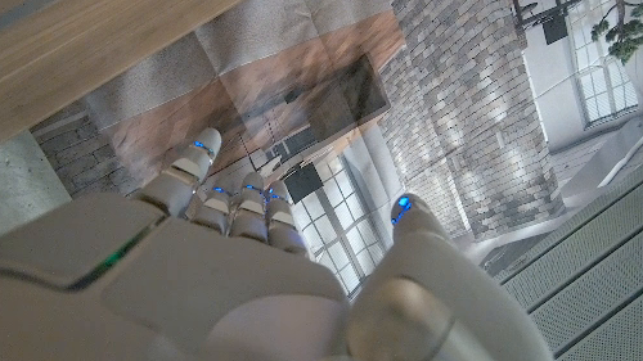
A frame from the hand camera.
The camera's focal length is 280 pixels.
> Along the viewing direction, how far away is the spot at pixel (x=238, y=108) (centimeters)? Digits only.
54
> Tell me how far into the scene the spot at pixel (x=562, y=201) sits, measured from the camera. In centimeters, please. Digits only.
80
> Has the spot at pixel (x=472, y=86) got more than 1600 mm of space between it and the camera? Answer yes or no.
no
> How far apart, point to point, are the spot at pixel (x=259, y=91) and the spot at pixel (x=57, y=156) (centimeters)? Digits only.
37
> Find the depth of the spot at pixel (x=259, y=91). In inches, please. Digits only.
22
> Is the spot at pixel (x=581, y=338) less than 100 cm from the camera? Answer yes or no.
no
